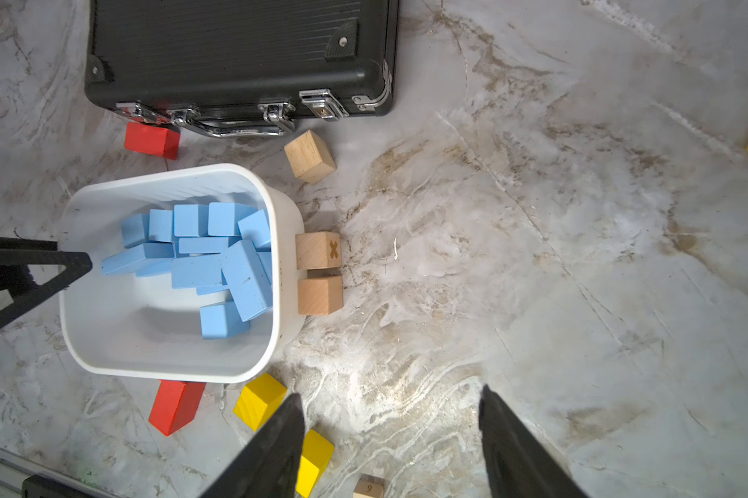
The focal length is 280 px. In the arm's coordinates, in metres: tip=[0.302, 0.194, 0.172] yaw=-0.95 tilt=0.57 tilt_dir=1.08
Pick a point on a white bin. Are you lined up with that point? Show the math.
White bin: pixel (130, 321)
Where the gripper would land: (442, 318)
Gap right in the picture ≈ -0.336 m
Gap up in the picture ≈ -0.021 m
Picture right, in the arm's axes = (cos(yaw), sin(yaw)) = (cos(-0.95), sin(-0.95)) = (0.582, -0.813)
Picture up, in the arm's axes = (-sin(yaw), cos(yaw)) = (0.813, 0.582)
Move = gap right * picture right + gap up * picture up = -0.336 * (0.582, -0.813) + (-0.021) * (0.813, 0.582) = (-0.213, 0.261) m
Target = tip + move = (0.302, 0.194) + (-0.213, 0.261) = (0.089, 0.455) m
Length of the move = sqrt((-0.213)^2 + 0.261^2) = 0.337 m
Lined up (within 0.02 m)? 0.337 >= 0.02, so no
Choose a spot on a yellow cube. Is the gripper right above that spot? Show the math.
Yellow cube: pixel (264, 391)
Where the gripper would land: (442, 318)
Gap right in the picture ≈ -0.164 m
Gap up in the picture ≈ -0.071 m
Picture right, in the arm's axes = (cos(yaw), sin(yaw)) = (cos(-0.95), sin(-0.95)) = (0.582, -0.813)
Picture up, in the arm's axes = (-sin(yaw), cos(yaw)) = (0.813, 0.582)
Move = gap right * picture right + gap up * picture up = -0.164 * (0.582, -0.813) + (-0.071) * (0.813, 0.582) = (-0.153, 0.092) m
Target = tip + move = (0.302, 0.194) + (-0.153, 0.092) = (0.149, 0.286) m
Length of the move = sqrt((-0.153)^2 + 0.092^2) = 0.179 m
Lined up (within 0.02 m)? 0.179 >= 0.02, so no
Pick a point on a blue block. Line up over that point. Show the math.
Blue block: pixel (245, 273)
Where the gripper would land: (442, 318)
Gap right in the picture ≈ -0.168 m
Gap up in the picture ≈ 0.034 m
Picture right, in the arm's axes = (cos(yaw), sin(yaw)) = (cos(-0.95), sin(-0.95)) = (0.582, -0.813)
Picture up, in the arm's axes = (-sin(yaw), cos(yaw)) = (0.813, 0.582)
Move = gap right * picture right + gap up * picture up = -0.168 * (0.582, -0.813) + 0.034 * (0.813, 0.582) = (-0.070, 0.156) m
Target = tip + move = (0.302, 0.194) + (-0.070, 0.156) = (0.232, 0.350) m
Length of the move = sqrt((-0.070)^2 + 0.156^2) = 0.171 m
Lined up to begin with (within 0.02 m)? 0.171 >= 0.02, so no
